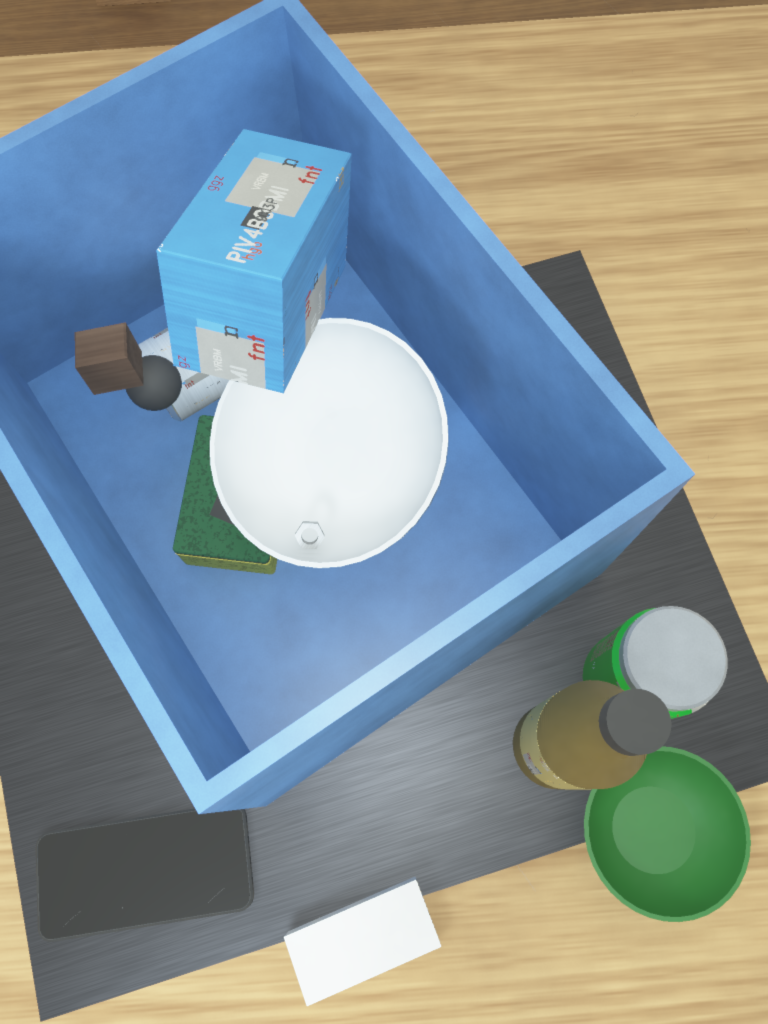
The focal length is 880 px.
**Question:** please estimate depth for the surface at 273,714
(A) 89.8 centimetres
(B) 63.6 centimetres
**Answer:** B

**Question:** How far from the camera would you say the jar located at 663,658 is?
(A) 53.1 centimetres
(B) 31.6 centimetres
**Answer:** A

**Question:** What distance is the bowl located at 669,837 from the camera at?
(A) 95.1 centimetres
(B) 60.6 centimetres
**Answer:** B

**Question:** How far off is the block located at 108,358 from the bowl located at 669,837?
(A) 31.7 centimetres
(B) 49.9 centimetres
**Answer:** B

